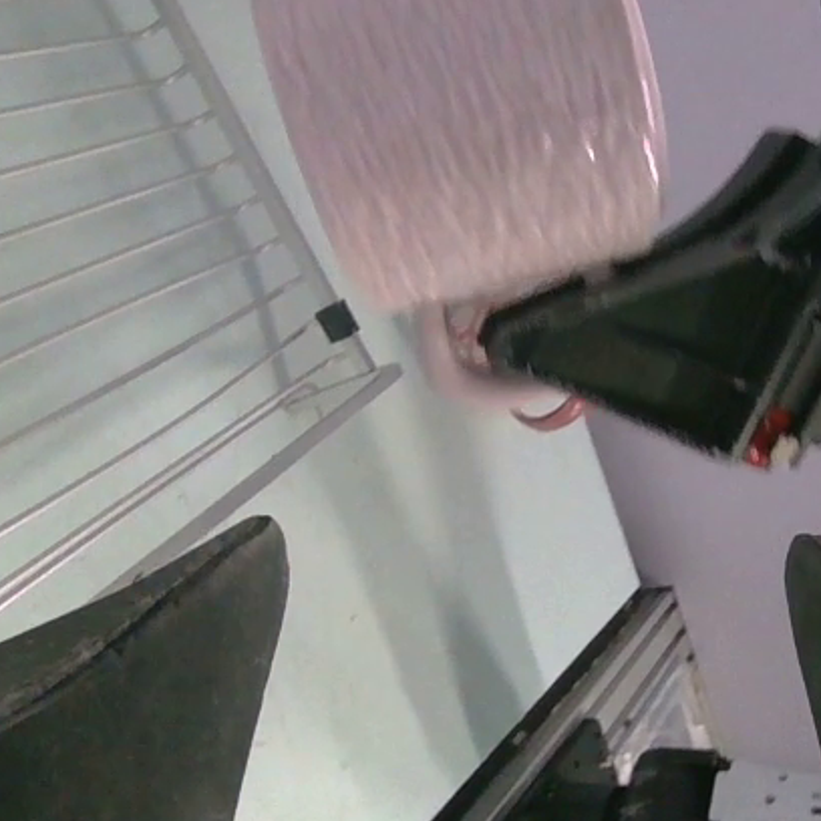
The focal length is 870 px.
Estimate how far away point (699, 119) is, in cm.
73.2
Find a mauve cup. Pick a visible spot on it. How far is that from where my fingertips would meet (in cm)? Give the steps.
Where the fingertips would meet: pixel (532, 553), depth ~ 14.9 cm
Mauve cup: pixel (463, 75), depth ~ 19.9 cm
Ahead = object depth - fingertip depth = 19.9 - 14.9 = 5.0 cm
Right of the fingertips ~ -1.6 cm
Down from the fingertips ~ -10.4 cm
Distance = sqrt(ahead**2 + right**2 + down**2) = sqrt(5.0**2 + (-1.6)**2 + (-10.4)**2) = 11.6 cm
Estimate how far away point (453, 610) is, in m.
0.608
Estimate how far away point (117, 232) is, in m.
0.446
